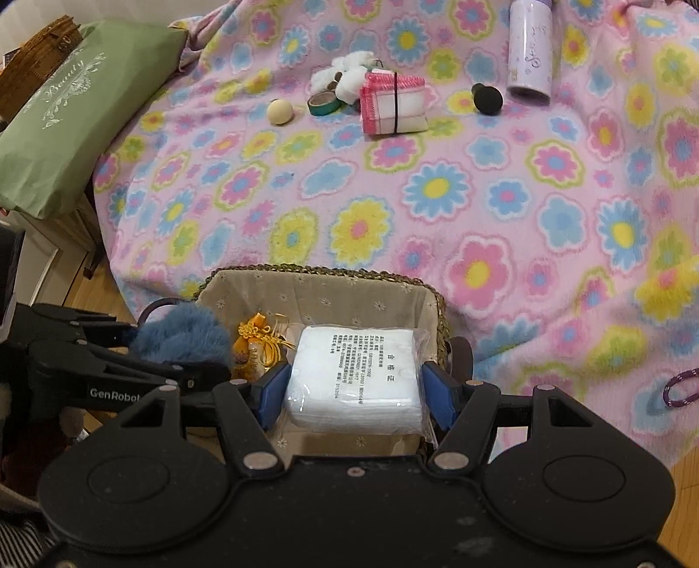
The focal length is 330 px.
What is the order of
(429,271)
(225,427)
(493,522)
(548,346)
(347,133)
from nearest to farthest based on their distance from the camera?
(493,522) < (225,427) < (548,346) < (429,271) < (347,133)

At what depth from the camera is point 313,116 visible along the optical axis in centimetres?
42.1

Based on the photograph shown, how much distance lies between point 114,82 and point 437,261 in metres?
0.622

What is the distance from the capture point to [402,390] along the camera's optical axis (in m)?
0.119

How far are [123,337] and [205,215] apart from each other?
0.653 feet

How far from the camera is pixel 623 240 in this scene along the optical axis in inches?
8.59

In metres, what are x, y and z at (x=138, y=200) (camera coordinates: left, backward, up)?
(0.347, -0.417, 0.142)

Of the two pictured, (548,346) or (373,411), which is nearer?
(373,411)

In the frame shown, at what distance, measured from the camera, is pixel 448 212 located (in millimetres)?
277

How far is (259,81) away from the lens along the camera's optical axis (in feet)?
1.486

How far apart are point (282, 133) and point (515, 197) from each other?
1.050 ft

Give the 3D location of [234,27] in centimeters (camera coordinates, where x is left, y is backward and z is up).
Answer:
(21.9, -40.6, 46.5)

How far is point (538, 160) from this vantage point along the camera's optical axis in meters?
0.284

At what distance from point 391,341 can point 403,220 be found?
168mm

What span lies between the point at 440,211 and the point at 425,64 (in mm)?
281

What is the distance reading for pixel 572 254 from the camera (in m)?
0.229

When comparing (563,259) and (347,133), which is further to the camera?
(347,133)

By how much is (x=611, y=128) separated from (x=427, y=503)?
0.394 metres

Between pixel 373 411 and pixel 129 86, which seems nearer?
pixel 373 411

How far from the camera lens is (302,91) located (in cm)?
45.6

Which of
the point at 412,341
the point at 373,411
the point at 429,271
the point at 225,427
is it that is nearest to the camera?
the point at 225,427

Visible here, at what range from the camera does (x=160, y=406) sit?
7.5cm

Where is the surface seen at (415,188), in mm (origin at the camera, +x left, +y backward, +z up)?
(-55, -299, 97)
